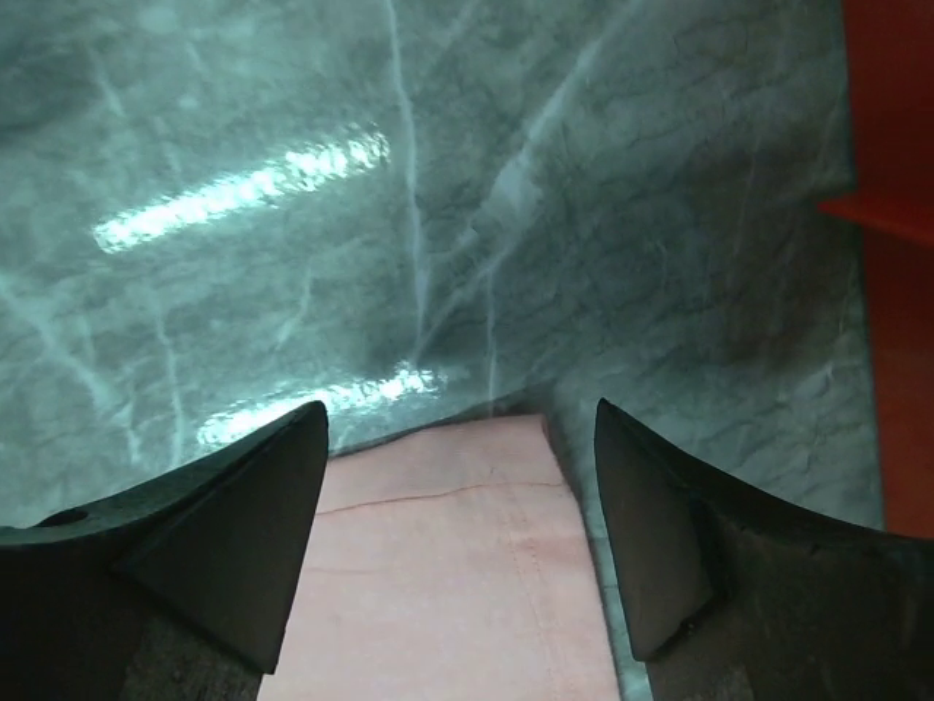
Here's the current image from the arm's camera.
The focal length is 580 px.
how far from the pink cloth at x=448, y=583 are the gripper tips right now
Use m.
0.081 m

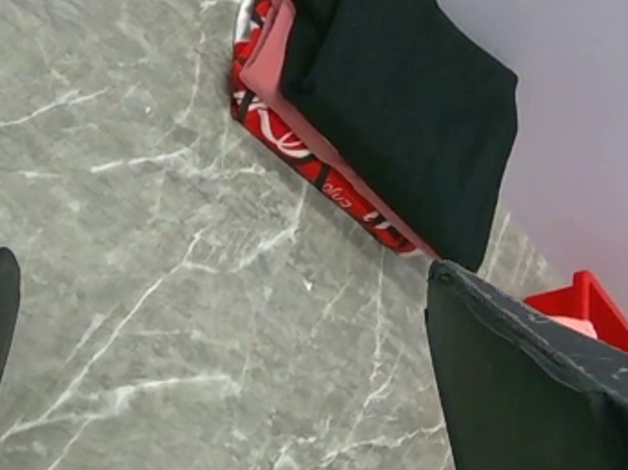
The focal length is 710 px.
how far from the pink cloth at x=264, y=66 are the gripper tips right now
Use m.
0.363 m

